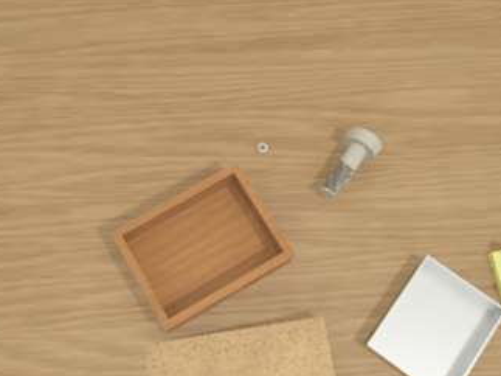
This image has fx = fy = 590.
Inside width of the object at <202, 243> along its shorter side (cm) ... 9.4
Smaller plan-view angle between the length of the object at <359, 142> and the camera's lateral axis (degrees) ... 56
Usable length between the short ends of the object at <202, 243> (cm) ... 12.8
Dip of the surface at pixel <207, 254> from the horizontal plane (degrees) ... 0
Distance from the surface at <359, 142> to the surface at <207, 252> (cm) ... 19.4
